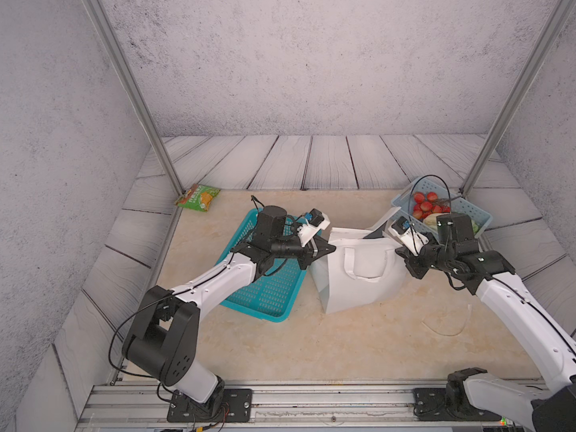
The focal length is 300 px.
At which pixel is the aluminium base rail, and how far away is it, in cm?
(344, 403), 76.1 cm
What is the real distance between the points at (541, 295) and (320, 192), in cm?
79.4
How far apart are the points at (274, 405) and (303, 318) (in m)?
0.23
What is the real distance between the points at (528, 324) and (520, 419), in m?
0.18
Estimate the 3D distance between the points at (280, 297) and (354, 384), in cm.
31.6
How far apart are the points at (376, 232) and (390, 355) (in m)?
0.35
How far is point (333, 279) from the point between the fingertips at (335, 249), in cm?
8.5
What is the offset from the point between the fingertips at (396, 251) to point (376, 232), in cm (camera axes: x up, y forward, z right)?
5.2, -3.3, -6.1
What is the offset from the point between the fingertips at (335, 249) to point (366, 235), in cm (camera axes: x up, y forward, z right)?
4.0, -1.5, 7.8
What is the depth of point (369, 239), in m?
0.79
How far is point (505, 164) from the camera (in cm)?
103.2
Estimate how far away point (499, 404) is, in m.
0.55
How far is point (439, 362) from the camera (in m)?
0.81
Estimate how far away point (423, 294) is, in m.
0.94
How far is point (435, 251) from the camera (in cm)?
66.9
